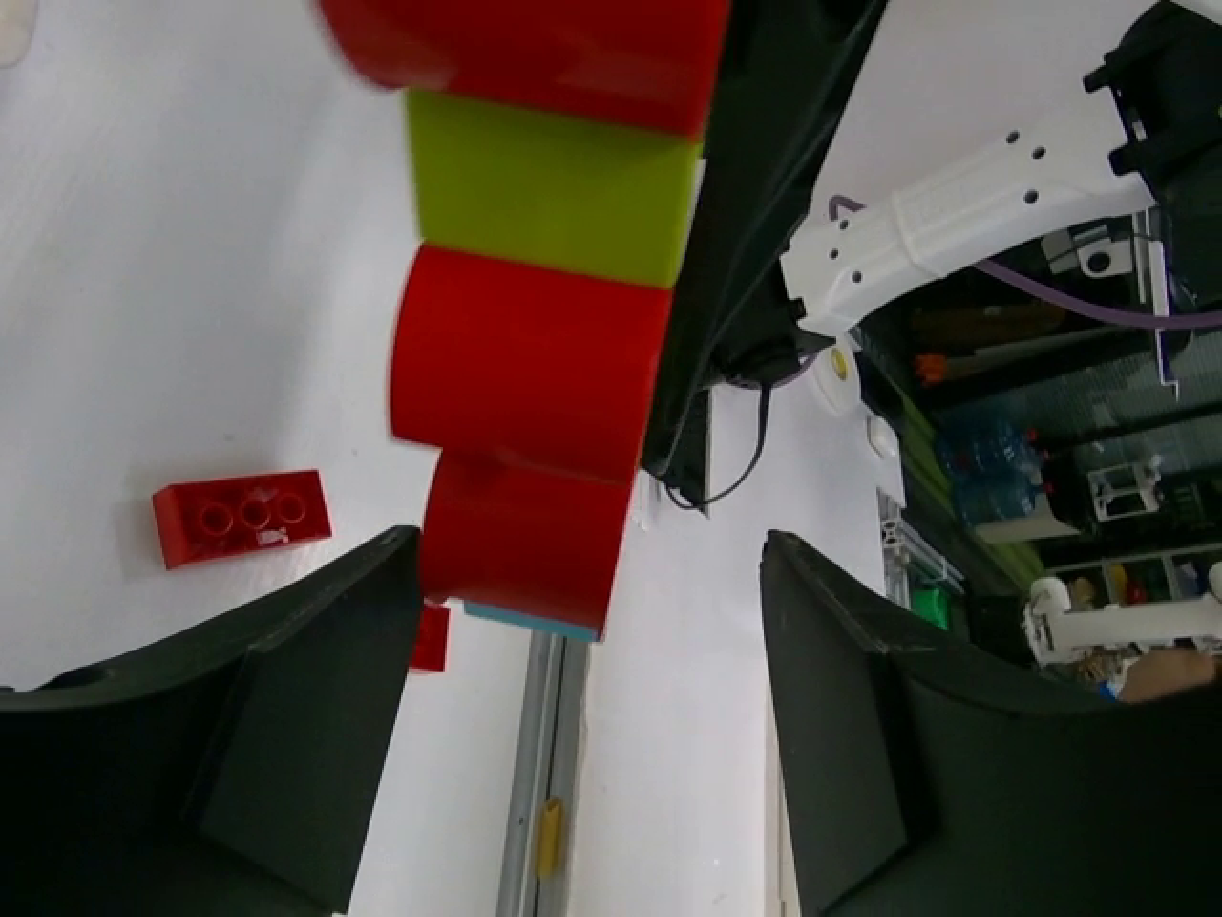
- Would the lime green lego at (520,186) make it through a 2 inches-wide passage? Write 1 for yes and 0 for no.
- 1
